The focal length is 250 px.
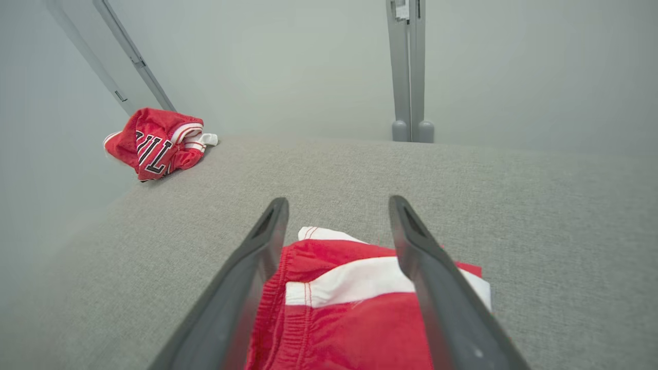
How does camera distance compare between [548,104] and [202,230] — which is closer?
[202,230]

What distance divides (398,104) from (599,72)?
36.9 cm

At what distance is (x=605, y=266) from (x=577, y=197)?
3.03 inches

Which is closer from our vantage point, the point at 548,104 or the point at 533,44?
the point at 533,44

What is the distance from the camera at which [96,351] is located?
0.785ft

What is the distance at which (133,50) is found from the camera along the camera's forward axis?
94.9 centimetres

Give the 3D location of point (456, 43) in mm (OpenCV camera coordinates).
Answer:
(254, -279, 492)

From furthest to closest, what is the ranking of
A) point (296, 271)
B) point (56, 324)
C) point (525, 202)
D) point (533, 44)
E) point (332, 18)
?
point (332, 18) > point (533, 44) > point (56, 324) > point (525, 202) > point (296, 271)

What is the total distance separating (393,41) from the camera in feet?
1.784

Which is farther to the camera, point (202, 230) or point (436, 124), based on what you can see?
point (436, 124)

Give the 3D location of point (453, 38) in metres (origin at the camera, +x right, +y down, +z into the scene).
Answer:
(0.246, -0.289, 0.489)

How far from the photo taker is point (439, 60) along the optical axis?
526 mm

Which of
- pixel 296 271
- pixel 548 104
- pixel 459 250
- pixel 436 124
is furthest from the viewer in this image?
pixel 436 124

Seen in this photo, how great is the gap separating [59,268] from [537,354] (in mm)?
559

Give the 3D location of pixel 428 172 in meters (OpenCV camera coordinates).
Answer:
(0.121, -0.015, 0.304)

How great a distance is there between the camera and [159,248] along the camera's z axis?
0.316 m

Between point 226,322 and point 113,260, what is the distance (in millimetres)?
378

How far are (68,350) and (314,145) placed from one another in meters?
0.387

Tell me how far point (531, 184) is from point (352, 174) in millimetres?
193

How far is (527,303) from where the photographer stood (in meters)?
0.176

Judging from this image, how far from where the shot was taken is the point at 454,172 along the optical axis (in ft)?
0.965

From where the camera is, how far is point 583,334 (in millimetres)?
155

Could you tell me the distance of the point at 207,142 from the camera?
512 millimetres
